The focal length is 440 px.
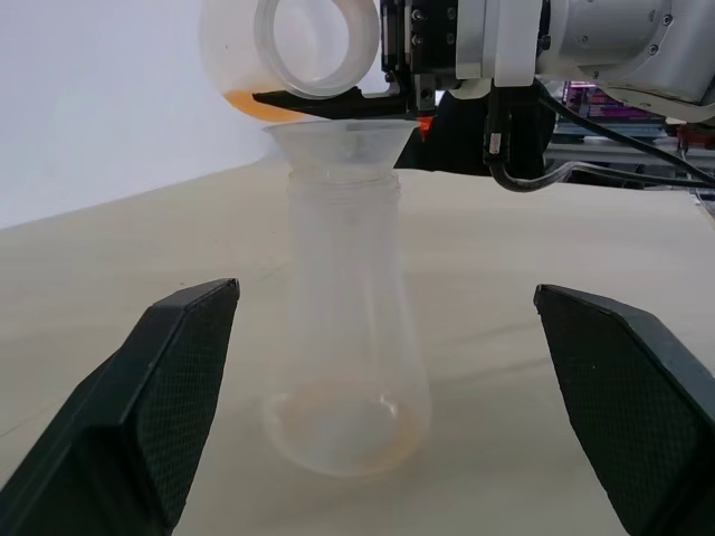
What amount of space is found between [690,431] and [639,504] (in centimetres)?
1.7

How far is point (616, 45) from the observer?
0.644ft

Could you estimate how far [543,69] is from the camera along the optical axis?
0.202 meters

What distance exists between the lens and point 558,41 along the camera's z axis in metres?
0.193

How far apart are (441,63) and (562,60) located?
0.058 m

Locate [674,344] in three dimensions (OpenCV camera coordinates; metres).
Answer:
(0.050, 0.012, 0.068)

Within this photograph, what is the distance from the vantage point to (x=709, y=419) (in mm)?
56

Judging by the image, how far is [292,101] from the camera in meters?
0.204

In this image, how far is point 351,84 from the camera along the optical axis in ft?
0.672

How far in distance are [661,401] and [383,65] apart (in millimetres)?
192

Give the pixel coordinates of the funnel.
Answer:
(343, 142)

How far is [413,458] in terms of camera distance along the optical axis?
0.211 metres

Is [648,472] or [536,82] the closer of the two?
[648,472]

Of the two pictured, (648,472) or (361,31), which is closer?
(648,472)

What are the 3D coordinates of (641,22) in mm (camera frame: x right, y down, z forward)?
(126, -109, 192)

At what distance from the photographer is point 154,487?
0.063 metres

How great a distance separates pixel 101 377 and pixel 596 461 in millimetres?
83

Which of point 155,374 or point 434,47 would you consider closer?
point 155,374

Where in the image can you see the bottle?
(348,323)
